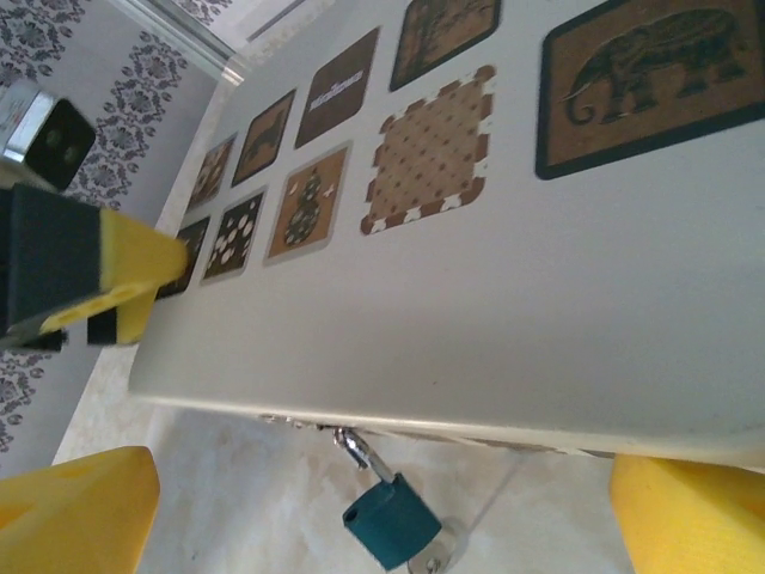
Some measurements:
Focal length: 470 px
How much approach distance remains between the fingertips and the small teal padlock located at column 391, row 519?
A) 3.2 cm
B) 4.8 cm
A
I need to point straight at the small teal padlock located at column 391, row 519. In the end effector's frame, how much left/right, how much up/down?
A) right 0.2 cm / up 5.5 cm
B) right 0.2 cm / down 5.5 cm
B
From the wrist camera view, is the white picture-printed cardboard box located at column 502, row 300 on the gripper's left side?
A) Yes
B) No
B
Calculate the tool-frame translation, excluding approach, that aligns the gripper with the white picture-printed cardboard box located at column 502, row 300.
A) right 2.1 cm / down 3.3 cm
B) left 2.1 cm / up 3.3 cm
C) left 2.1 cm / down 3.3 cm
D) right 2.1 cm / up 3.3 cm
D
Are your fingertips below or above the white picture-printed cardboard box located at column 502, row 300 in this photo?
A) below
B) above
A
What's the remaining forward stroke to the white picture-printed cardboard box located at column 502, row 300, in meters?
0.009 m.
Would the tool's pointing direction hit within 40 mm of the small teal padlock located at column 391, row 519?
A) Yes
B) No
B
